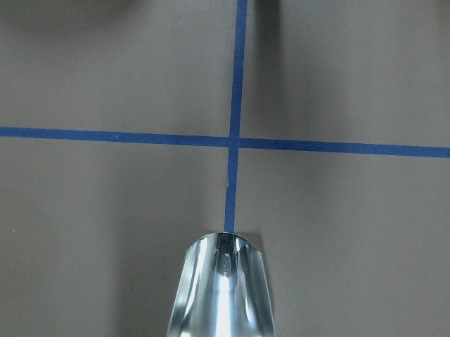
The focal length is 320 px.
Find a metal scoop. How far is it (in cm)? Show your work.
Pixel: (216, 284)
Edge pixels: (178, 284), (266, 284)
Apparent span = 266 - 178 = 88 px
Actual span ≈ 8.3 cm
Depth = focal length · actual span / apparent span = 320 · 8.3 / 88 = 30.2 cm
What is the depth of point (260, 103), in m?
0.326
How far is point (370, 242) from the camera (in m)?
0.320
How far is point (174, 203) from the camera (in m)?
0.328
